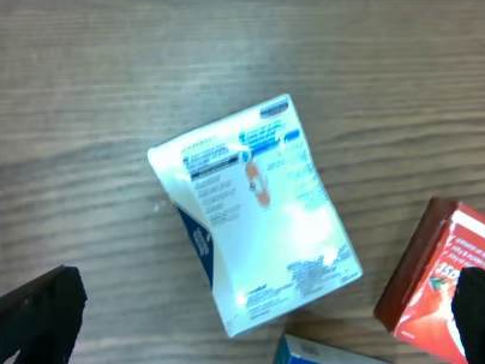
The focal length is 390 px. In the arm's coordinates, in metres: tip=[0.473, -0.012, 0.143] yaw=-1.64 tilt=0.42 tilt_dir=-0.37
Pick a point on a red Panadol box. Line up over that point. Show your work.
Red Panadol box: at (460, 239)
Spot straight below the gripper: (236, 208)
Gap right in the image: about 0.130 m
Gap up in the image: about -0.022 m
Image right, in the arm's axes = (cos(yaw), sin(yaw)) = (cos(-1.64), sin(-1.64)) = (-0.069, -0.998)
Image up, in the arm's axes = (-sin(yaw), cos(yaw)) = (0.998, -0.069)
Move = gap right * image right + gap up * image up = 0.130 * (-0.069, -0.998) + (-0.022) * (0.998, -0.069) = (-0.031, -0.128) m
Goal = tip + move = (0.473, -0.012) + (-0.031, -0.128) = (0.442, -0.140) m
Distance to move = sqrt((-0.031)^2 + (-0.128)^2) = 0.132 m
Lined up before the move (within 0.02 m)? 0.132 >= 0.02, so no
